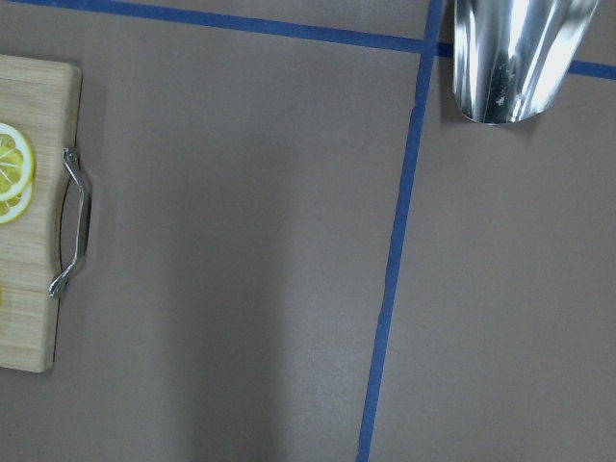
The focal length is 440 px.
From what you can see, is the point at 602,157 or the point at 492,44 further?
the point at 602,157

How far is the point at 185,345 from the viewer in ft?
1.16

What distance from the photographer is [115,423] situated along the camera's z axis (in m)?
0.36

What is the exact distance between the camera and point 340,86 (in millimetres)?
335

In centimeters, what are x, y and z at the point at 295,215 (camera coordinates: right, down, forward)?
(-1.0, -1.1, 34.4)

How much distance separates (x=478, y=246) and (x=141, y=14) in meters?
0.31

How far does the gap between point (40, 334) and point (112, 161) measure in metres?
0.14

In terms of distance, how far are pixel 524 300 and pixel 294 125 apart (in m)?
0.22

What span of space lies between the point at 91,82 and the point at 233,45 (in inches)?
4.46

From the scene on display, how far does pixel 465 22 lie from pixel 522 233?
0.16 metres

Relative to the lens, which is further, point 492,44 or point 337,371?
point 337,371

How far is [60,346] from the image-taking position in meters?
0.36

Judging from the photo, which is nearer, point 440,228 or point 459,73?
point 459,73

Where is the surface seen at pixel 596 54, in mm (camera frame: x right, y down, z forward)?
(211, -129, 326)

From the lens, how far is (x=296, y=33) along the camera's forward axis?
13.14 inches

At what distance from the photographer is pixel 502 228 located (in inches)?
13.30

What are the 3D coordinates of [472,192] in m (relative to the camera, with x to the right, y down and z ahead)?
(0.123, -0.028, 0.337)

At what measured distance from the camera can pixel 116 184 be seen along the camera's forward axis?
347mm

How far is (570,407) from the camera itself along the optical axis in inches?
13.60

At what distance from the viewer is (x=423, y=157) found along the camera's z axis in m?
0.34

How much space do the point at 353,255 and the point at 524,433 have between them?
194mm
